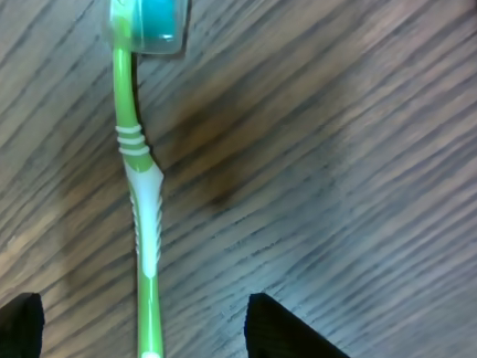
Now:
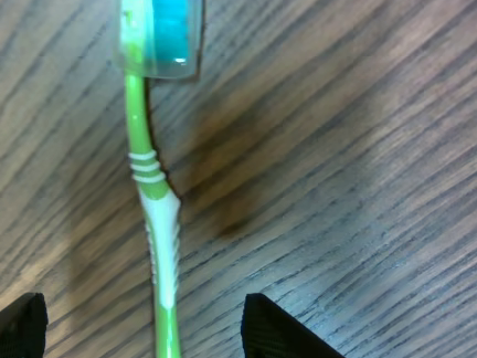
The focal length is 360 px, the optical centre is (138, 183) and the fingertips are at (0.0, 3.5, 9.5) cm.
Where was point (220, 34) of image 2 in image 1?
[206, 13]
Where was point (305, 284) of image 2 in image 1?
[279, 256]
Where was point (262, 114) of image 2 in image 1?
[243, 93]
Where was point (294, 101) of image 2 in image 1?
[273, 80]
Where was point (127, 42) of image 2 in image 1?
[116, 17]
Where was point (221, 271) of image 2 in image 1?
[201, 243]
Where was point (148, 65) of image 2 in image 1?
[136, 40]
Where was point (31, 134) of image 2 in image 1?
[19, 106]
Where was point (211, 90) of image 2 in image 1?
[195, 67]
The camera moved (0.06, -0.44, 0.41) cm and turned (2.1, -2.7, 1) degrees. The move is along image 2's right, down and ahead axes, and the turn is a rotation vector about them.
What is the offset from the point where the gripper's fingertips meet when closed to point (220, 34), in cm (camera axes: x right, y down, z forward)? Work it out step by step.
Match in image 1: (206, 13)
Lens distortion: small
Without the rotation = (206, 13) rotated by (-2.1, 2.7, -1) degrees = (220, 26)
Disparity in y = 26 − 34 = -8 px, too small to triangulate
Estimated depth ≈ 10.5 cm
Right of the camera = (x − centre x) × depth ÷ focal length = (220 − 138) × 10.5 ÷ 360 = 2.4 cm
Down from the camera = (y − centre y) × depth ÷ focal length = (34 − 183) × 10.5 ÷ 360 = -4.3 cm
Offset = (right, down, depth) − fingertips = (2.4, -4.3, 10.5) − (0.0, 3.5, 9.5) = (2.4, -7.8, 1.0) cm
Between the fingers? no
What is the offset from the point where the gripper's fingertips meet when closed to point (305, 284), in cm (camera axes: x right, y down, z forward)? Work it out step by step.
Match in image 1: (279, 256)
Lens distortion: small, but there's too little parallax to triangulate reliably
Estimated depth ≈ 11.8 cm
Right of the camera = (x − centre x) × depth ÷ focal length = (305 − 138) × 11.8 ÷ 360 = 5.5 cm
Down from the camera = (y − centre y) × depth ÷ focal length = (284 − 183) × 11.8 ÷ 360 = 3.3 cm
Offset = (right, down, depth) − fingertips = (5.5, 3.3, 11.8) − (0.0, 3.5, 9.5) = (5.5, -0.2, 2.3) cm
Between the fingers? no
